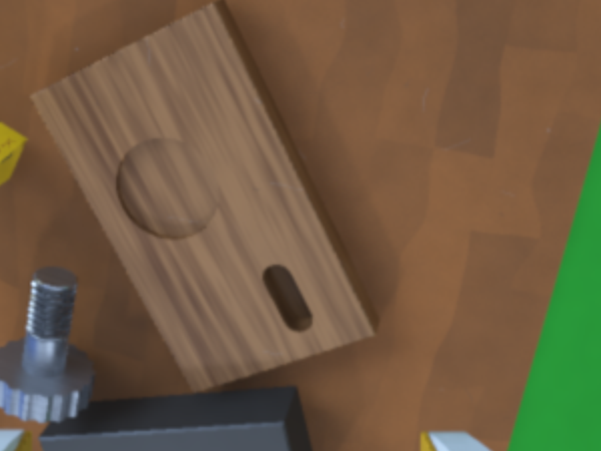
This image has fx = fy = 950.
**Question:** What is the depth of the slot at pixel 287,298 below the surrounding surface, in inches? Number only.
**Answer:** 0.4

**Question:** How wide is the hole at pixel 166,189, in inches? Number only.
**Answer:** 1.4

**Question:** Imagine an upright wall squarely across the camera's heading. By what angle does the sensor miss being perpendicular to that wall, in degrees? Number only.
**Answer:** 24

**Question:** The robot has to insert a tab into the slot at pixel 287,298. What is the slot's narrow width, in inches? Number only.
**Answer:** 0.4

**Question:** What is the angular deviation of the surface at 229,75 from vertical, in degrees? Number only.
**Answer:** 90

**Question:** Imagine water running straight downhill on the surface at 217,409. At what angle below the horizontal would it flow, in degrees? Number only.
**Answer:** 90

